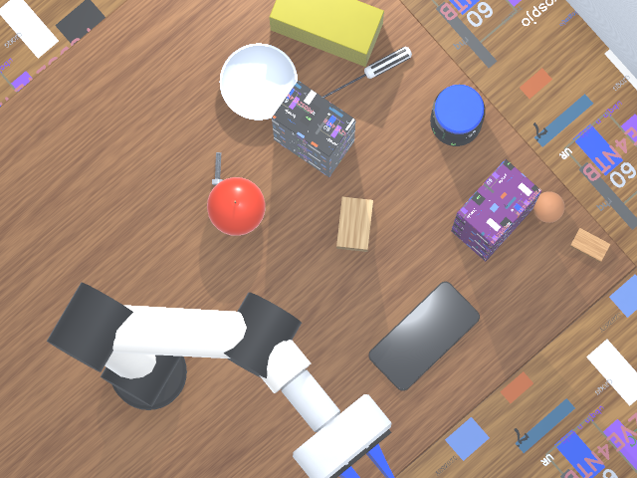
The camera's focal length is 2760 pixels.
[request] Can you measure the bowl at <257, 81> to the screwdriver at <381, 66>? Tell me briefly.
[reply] They're about 0.2 m apart.
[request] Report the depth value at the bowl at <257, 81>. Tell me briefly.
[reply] Estimated at 3.8 m.
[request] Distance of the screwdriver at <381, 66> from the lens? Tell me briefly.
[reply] Depth: 3.8 m.
